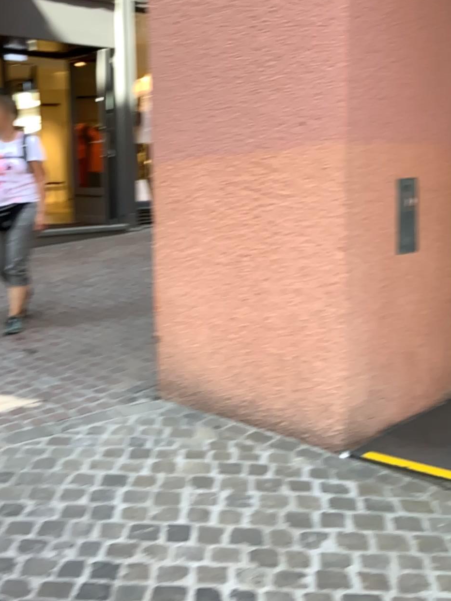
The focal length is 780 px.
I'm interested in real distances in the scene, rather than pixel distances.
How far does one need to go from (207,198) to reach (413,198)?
2.83 ft

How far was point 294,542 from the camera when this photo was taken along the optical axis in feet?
7.88

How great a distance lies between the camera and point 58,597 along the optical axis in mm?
2159

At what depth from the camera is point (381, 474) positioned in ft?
9.24

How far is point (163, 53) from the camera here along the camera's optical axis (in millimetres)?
3201

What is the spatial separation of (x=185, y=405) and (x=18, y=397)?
81 cm

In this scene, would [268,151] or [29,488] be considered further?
[268,151]

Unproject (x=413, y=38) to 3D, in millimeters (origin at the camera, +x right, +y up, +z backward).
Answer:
(772, 1069, -3139)

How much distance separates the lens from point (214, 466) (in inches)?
113

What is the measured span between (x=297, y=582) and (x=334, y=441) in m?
0.91

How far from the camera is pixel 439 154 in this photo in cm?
333

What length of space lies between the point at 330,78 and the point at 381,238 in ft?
2.21

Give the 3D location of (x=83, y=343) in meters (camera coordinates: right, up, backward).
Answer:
(-0.82, -0.25, -4.52)

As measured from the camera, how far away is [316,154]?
287cm

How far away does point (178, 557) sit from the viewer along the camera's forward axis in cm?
233

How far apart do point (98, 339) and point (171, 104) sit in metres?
1.80

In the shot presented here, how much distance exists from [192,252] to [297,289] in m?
0.54

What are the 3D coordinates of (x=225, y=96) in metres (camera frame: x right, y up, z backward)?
(0.00, 0.81, -3.07)

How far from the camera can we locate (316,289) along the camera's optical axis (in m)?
2.96
